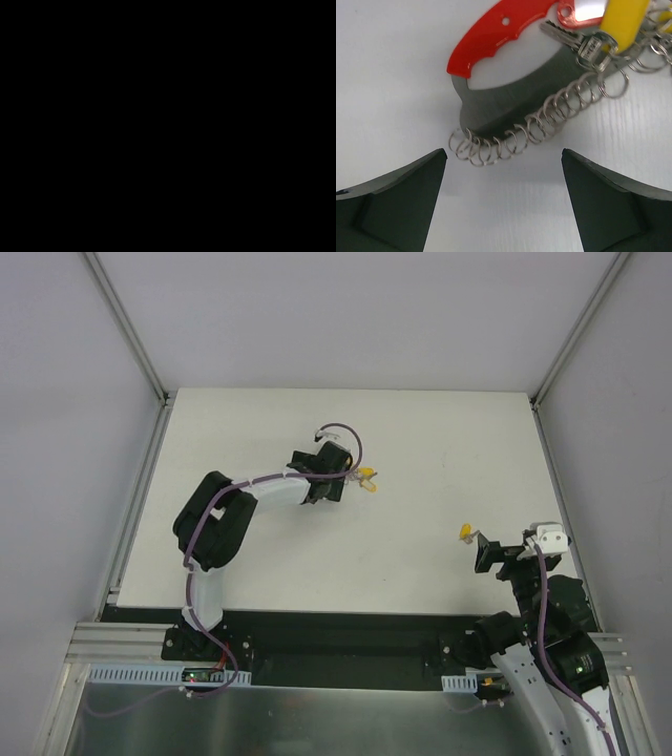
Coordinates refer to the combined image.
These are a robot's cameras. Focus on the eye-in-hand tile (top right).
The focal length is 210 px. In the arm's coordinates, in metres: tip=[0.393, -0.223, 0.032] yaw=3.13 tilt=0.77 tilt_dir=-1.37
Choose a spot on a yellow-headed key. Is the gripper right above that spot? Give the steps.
Yellow-headed key: at (625, 21)
Spot straight below the gripper: (507, 146)
Offset right in the picture ≈ 0.077 m
Offset up in the picture ≈ 0.087 m
Picture right, in the arm's axes = (cos(yaw), sin(yaw)) = (cos(3.13), sin(3.13)) = (-1.000, 0.012)
Picture up, in the arm's axes = (-sin(yaw), cos(yaw)) = (-0.012, -1.000)
Move = offset right × picture right + offset up × picture up = 0.077 × (-1.000, 0.012) + 0.087 × (-0.012, -1.000) = (-0.078, -0.086) m
Target = tip + move = (0.393, -0.223) + (-0.078, -0.086) = (0.315, -0.309) m
Length of the move = √((-0.078)² + (-0.086)²) = 0.116 m
Lined up (within 0.02 m)? 0.116 ≥ 0.02, so no
